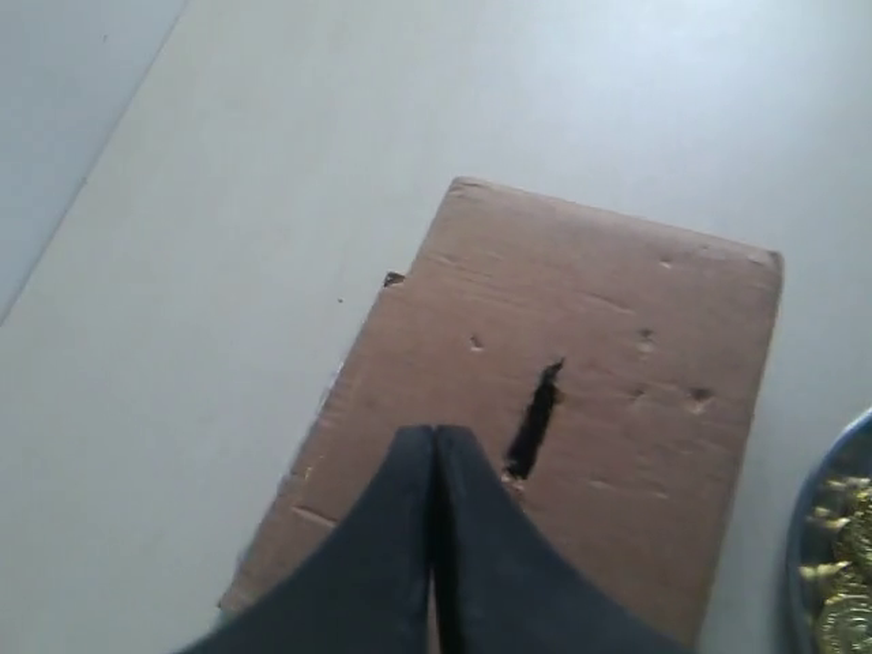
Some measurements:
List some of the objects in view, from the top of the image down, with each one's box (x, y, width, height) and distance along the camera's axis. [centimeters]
1. brown cardboard box: [222, 180, 560, 464], 23.6 cm
2. round metal bowl: [786, 410, 86, 244], 28.4 cm

